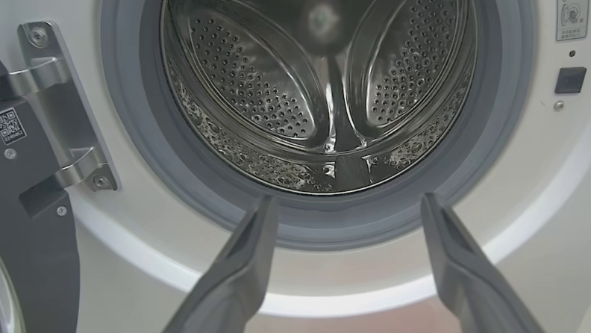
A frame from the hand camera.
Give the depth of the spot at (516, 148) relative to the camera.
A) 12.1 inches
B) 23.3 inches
A
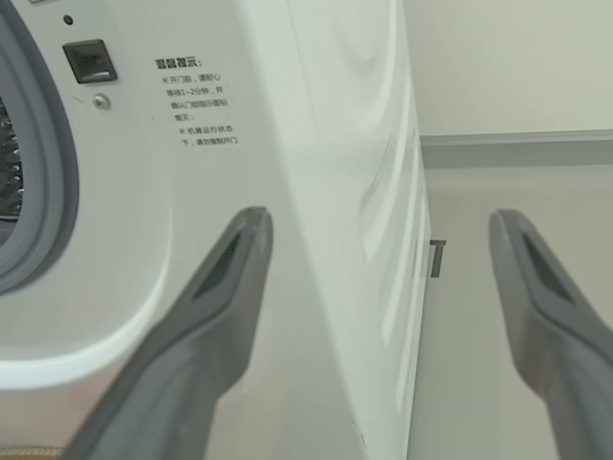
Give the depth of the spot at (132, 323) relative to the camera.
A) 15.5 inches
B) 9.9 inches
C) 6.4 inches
A
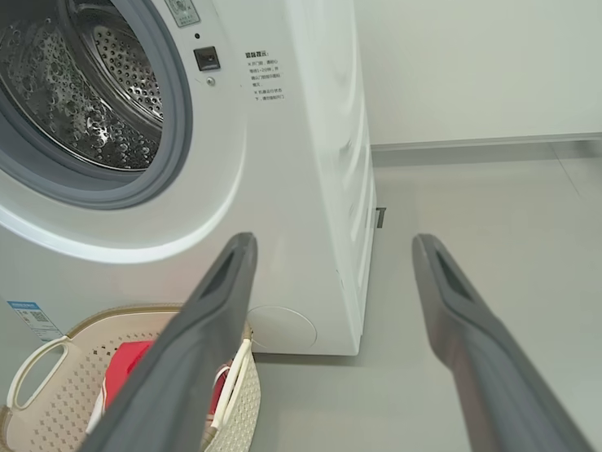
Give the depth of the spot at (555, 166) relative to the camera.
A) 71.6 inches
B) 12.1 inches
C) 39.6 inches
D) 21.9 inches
C
